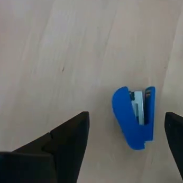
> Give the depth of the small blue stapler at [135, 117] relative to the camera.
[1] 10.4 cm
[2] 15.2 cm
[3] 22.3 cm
[1]
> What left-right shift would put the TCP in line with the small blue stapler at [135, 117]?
right: 0.5 cm
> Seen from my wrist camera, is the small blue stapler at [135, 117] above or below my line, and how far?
up: 0.4 cm
